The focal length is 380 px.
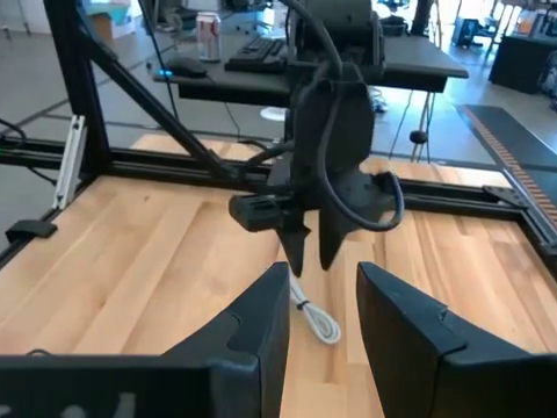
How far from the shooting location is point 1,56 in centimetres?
411.6

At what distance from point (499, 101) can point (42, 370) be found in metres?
4.80

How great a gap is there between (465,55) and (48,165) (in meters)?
5.82

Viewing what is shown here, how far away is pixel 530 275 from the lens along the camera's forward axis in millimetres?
509

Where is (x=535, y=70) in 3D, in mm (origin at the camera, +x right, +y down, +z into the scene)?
(2998, -1617, 4229)

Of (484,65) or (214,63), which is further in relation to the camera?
(484,65)

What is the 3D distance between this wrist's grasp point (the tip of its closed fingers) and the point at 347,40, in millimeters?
267

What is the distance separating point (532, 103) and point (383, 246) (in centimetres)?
450.1

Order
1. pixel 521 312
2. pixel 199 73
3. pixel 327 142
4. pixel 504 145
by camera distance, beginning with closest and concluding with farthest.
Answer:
pixel 327 142, pixel 521 312, pixel 199 73, pixel 504 145

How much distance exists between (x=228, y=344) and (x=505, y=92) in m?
5.20

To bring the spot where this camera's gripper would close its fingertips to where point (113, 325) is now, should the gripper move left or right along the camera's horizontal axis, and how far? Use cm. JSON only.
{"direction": "left", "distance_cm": 19.2}

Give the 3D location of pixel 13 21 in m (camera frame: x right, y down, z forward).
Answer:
(-3.220, -2.280, 4.655)

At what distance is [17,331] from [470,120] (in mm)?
3841

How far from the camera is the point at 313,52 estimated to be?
0.31 metres

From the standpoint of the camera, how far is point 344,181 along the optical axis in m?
0.32

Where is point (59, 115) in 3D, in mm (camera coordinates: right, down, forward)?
(-1703, -729, 2974)

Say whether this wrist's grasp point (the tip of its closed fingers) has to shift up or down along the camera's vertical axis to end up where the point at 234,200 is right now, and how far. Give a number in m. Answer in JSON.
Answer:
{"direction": "up", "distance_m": 0.027}

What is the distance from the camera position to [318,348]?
39.7 centimetres

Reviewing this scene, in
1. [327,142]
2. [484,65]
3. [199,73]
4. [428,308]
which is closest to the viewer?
[428,308]

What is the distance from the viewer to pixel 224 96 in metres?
0.95

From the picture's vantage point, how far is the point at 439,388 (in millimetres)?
59

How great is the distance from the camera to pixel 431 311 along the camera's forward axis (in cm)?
7.3

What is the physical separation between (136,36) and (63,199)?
4746mm

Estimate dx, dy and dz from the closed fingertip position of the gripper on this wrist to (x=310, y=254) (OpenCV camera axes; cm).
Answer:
(3.0, 4.5, 41.2)

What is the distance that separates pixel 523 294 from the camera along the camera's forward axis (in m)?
0.48

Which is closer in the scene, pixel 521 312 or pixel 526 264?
pixel 521 312
